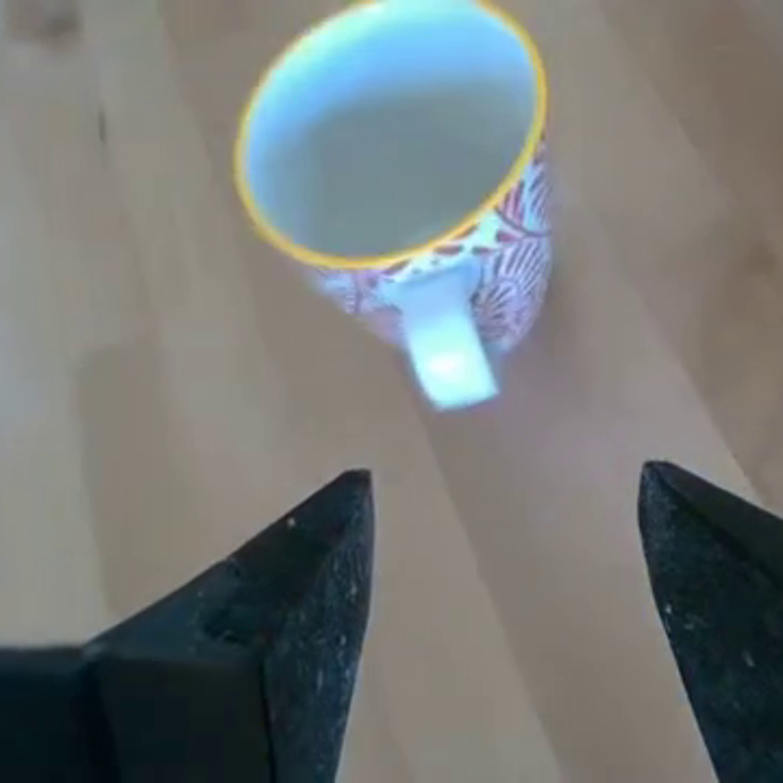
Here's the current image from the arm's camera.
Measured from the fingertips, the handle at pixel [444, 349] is 0.068 meters away.
